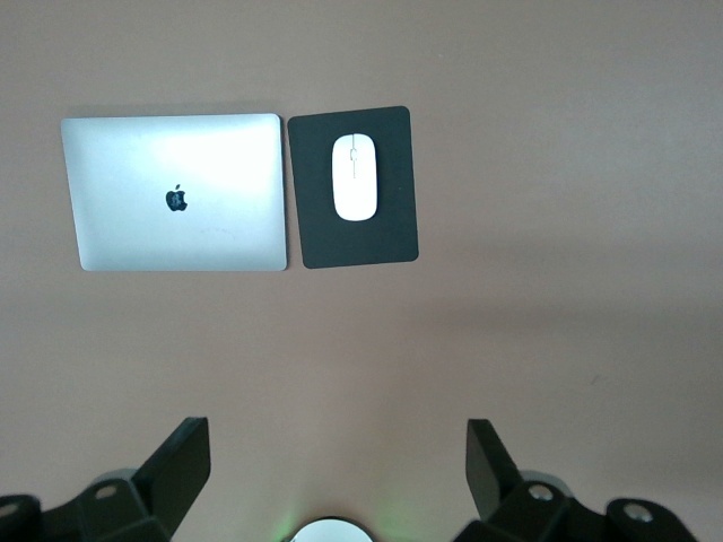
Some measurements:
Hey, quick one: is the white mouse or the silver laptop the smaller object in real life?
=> The white mouse
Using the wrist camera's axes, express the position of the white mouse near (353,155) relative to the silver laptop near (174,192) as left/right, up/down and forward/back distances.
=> Right 24.7 centimeters, up 4.6 centimeters, back 1.8 centimeters
